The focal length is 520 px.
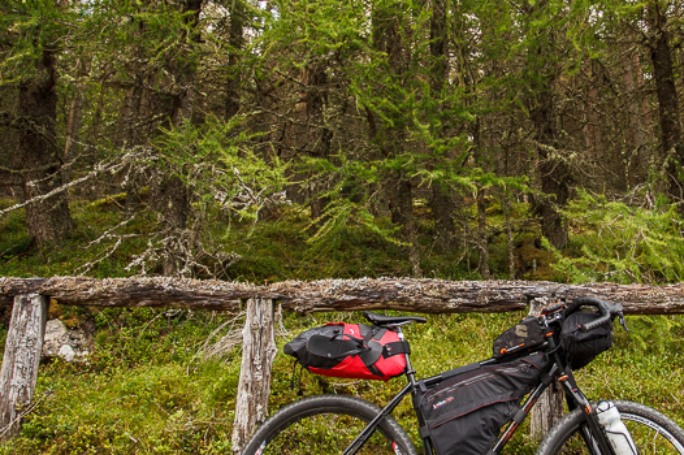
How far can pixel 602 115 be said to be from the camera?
8.79 meters

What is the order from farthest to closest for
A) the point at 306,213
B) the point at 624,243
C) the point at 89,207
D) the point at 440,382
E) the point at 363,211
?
the point at 89,207 > the point at 306,213 > the point at 363,211 > the point at 624,243 > the point at 440,382

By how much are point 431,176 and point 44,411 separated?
4.06 m

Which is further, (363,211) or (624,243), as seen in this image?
(363,211)

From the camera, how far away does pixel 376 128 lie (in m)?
8.18

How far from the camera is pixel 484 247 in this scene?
25.6 feet

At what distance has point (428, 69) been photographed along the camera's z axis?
7.29 meters

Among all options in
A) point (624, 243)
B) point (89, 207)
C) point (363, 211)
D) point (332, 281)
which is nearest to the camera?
point (332, 281)

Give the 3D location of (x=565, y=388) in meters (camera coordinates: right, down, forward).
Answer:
(1.25, 0.90, 2.73)

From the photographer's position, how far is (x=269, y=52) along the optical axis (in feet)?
22.1

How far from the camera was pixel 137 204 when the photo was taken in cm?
1160

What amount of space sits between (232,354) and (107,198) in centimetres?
1163

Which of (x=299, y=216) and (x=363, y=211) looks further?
(x=299, y=216)

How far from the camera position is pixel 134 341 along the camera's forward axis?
6.75 metres

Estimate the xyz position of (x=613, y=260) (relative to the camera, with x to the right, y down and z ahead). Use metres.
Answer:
(2.71, 0.33, 4.77)

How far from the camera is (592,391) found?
369cm

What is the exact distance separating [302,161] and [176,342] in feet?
8.44

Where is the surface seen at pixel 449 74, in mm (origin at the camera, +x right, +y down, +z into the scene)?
(1885, -2628, 8800)

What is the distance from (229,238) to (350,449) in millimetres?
6339

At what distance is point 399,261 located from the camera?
8.88 meters

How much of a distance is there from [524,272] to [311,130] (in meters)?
4.44

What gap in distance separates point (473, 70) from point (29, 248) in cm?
777

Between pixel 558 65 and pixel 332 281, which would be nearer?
pixel 332 281
